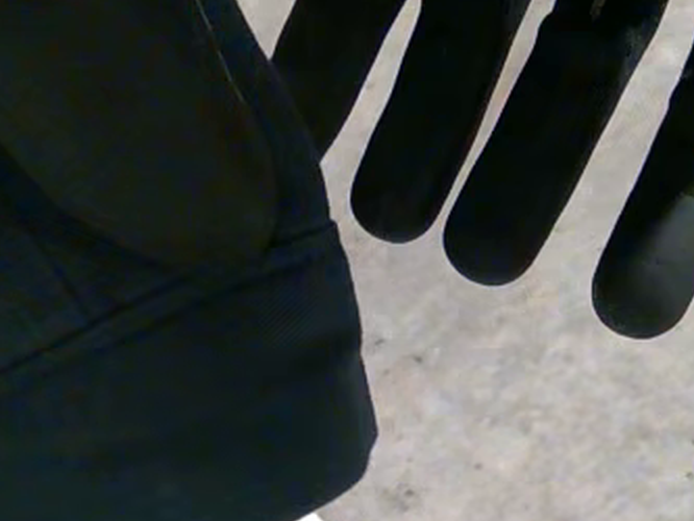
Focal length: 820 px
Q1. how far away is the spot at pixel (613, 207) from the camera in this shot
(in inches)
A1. 26.4

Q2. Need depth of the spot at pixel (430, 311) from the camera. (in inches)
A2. 28.3

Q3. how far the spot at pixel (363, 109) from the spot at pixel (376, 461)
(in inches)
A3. 12.5

